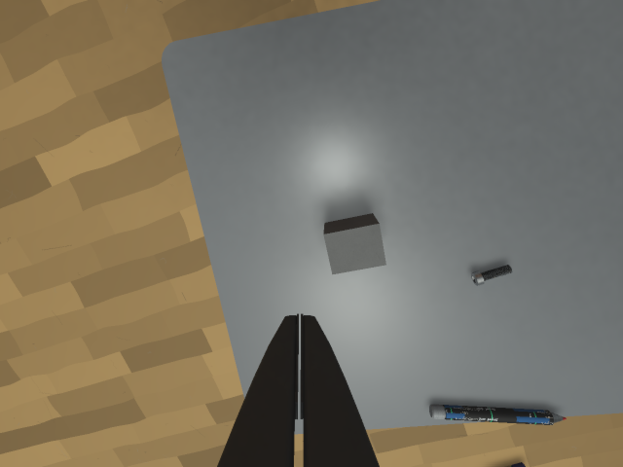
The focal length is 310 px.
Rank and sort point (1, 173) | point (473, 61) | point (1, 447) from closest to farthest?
1. point (473, 61)
2. point (1, 173)
3. point (1, 447)

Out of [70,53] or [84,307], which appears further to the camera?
[84,307]

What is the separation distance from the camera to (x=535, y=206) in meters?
0.199

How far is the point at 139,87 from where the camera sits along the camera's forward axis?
194 mm

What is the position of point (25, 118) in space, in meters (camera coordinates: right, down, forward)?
(-0.187, -0.075, 0.204)

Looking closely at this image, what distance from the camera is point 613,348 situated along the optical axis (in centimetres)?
22.1

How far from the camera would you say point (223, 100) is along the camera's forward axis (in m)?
0.193

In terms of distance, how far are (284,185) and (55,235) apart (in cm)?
17.1

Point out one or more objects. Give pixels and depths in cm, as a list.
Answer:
- pen (494, 414): 23.2 cm
- bolt (490, 274): 20.5 cm
- block (354, 243): 18.2 cm

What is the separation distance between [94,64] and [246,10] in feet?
0.329

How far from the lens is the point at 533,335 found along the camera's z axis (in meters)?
0.222

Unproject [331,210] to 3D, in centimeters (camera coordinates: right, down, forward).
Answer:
(1.3, -1.5, 20.7)

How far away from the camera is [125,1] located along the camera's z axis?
7.17 inches

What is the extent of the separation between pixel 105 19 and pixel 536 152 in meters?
0.271

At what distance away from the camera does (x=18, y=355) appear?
0.839 ft

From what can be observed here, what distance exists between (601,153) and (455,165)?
85 millimetres

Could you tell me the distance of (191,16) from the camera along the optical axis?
0.597 ft

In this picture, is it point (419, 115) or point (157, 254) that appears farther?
point (157, 254)
